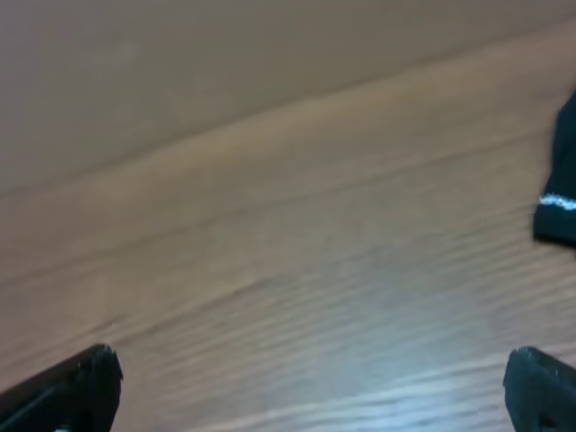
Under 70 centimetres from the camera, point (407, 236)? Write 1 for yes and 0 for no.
1
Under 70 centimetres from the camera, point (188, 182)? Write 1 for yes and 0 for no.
1
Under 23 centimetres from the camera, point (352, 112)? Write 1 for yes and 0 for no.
0
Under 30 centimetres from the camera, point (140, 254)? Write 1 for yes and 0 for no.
0
